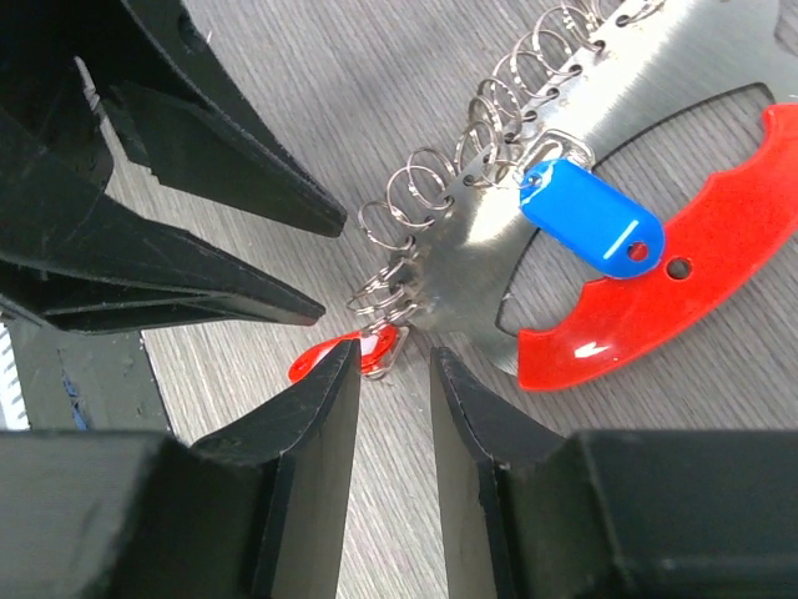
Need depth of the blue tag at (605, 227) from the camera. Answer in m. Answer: 0.14 m
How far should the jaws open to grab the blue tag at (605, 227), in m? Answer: 0.02 m
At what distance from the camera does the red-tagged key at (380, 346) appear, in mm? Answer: 176 mm
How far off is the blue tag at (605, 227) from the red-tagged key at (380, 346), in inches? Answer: 3 in
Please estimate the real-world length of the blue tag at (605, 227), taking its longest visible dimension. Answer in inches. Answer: 2 in
